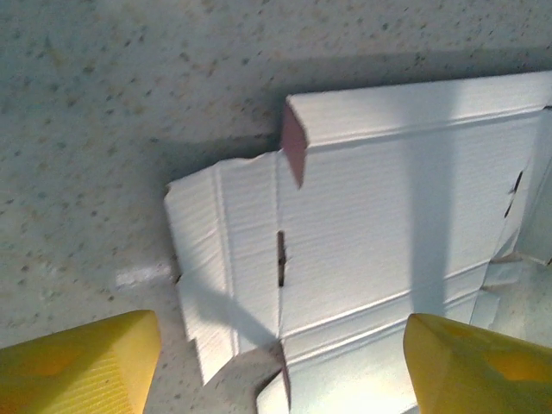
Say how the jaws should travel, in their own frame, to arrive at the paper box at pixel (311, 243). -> 1.8 centimetres to the right, then 3.7 centimetres down, then 10.1 centimetres forward
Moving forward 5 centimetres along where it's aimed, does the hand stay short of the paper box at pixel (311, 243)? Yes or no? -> yes
